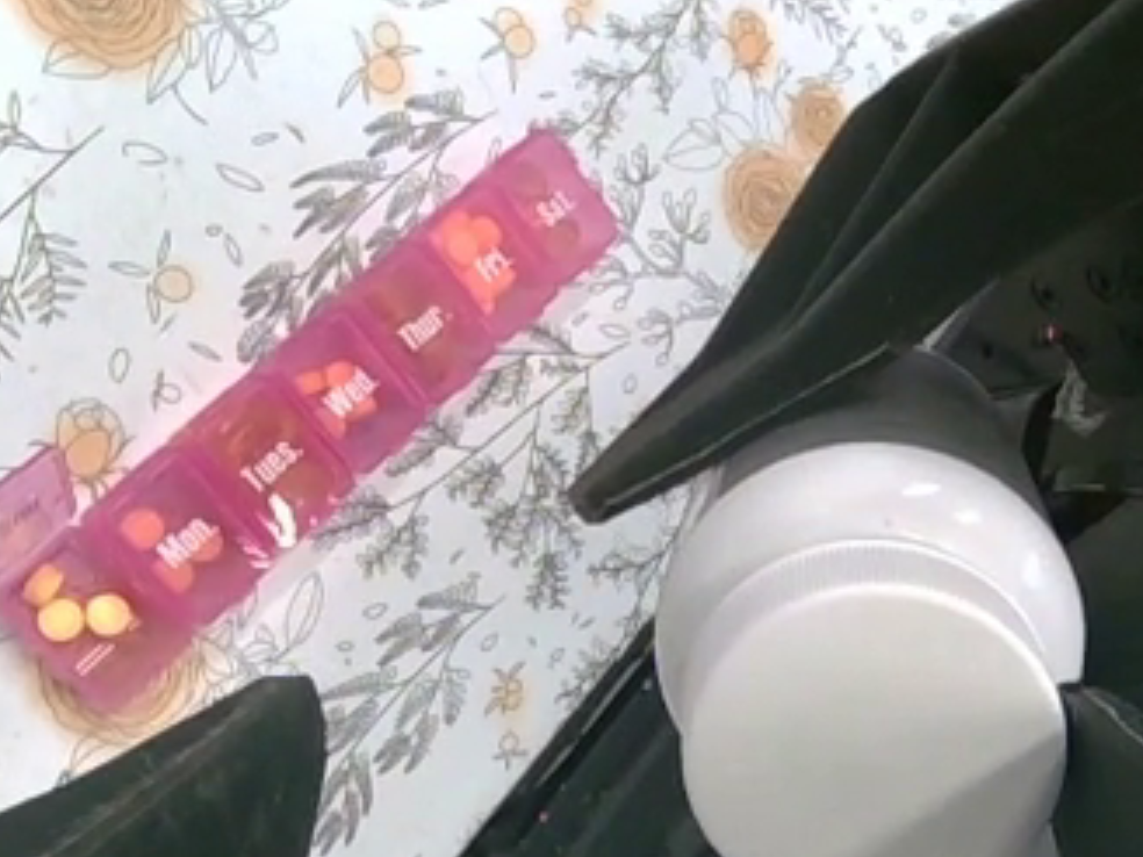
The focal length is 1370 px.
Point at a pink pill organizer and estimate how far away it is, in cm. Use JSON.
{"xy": [113, 590], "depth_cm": 32.6}
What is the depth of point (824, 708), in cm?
13.6
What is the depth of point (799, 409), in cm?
17.0
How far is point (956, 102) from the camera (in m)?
0.180
